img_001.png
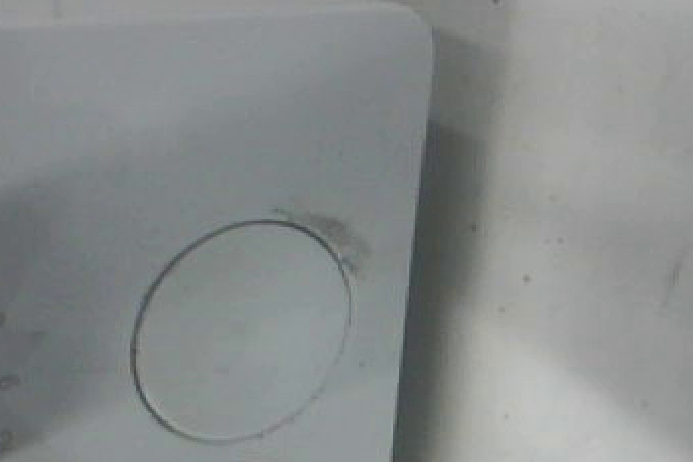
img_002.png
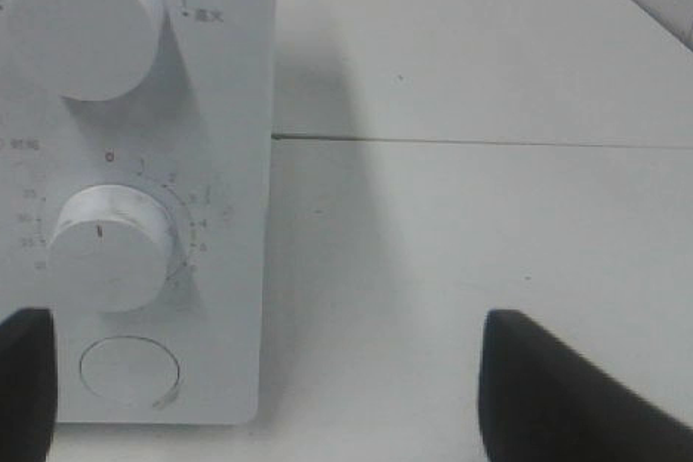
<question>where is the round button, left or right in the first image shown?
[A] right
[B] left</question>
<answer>B</answer>
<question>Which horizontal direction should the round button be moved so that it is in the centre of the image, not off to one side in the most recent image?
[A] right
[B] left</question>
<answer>A</answer>
